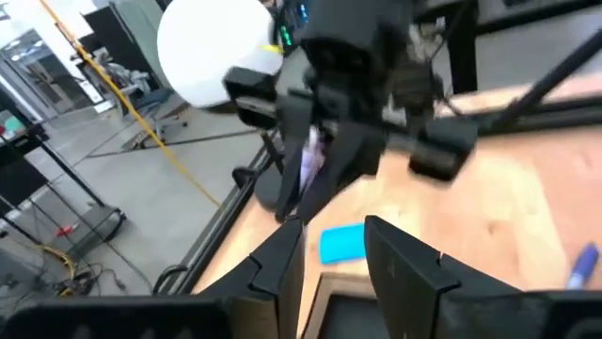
Identify whichever of the spot at pixel (7, 196) and the spot at pixel (199, 182) lies farther from the camera.
A: the spot at pixel (7, 196)
B: the spot at pixel (199, 182)
Answer: B
Tell me how far into the scene the spot at pixel (48, 36) sits, measured from the camera.
A: 2.60 meters
B: 9.97 meters
C: 5.09 meters
Answer: C
The spot at pixel (454, 262) and the spot at pixel (87, 310): which one is nearer to the camera?
A: the spot at pixel (454, 262)
B: the spot at pixel (87, 310)
Answer: B
Give me the depth of the spot at pixel (147, 244).
A: 11.68 meters
B: 3.91 meters
C: 6.76 meters
D: 2.27 meters
Answer: D
what is distance between the spot at pixel (37, 41) and the spot at pixel (7, 196)
A: 4.64 meters
B: 10.00 meters
Answer: A
Depth to the spot at pixel (37, 41), please.
A: 10.09 meters
B: 5.02 meters
Answer: B
